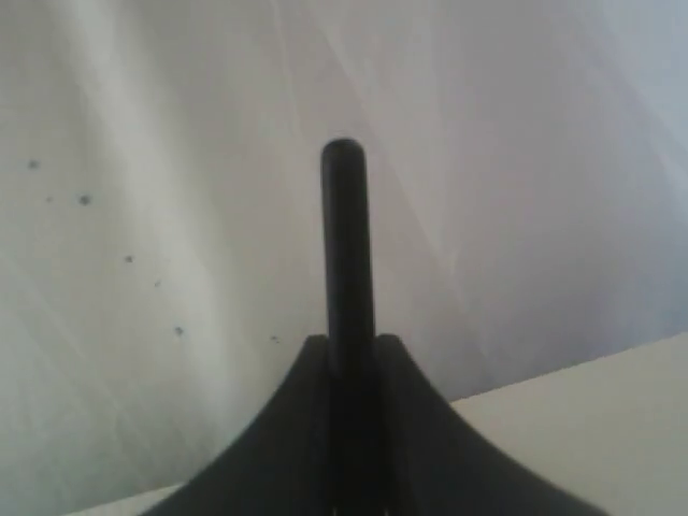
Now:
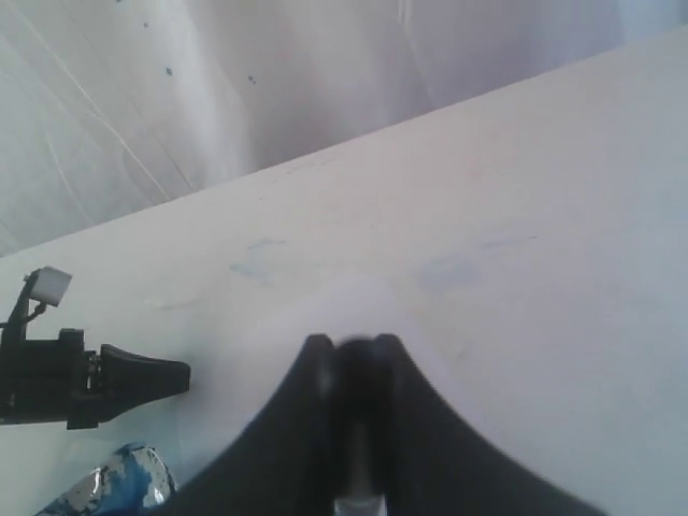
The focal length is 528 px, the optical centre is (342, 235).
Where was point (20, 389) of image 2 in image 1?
out of view
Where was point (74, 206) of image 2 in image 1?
[52, 478]
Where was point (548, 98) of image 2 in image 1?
[651, 387]
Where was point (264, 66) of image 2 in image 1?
[290, 324]
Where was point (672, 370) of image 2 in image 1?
out of view
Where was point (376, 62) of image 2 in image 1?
[419, 322]
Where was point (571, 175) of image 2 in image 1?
out of view
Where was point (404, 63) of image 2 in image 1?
[452, 323]
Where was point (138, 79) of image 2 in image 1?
[144, 337]
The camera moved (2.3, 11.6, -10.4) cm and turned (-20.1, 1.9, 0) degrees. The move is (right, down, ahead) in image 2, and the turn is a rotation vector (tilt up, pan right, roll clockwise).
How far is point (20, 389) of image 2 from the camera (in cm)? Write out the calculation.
Same point in image 1: out of view, so can't triangulate
Depth ~ 39.0 cm
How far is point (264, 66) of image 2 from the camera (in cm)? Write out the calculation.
Same point in image 1: (290, 324)
Lens distortion: small
Without the rotation = (290, 324) rotated by (20.1, -1.9, 0) degrees = (272, 137)
Disparity in y = 137 - 66 = 71 px
Pixels from centre = 137 - 235 = -98 px
Depth = (focal length * move down - pixels from centre * move ahead) / disparity = (528 * 11.6 - (-98) * (-10.4)) / 71 = (6124.8 - 1019.2) / 71 = 5105.6 / 71 = 71.9 cm
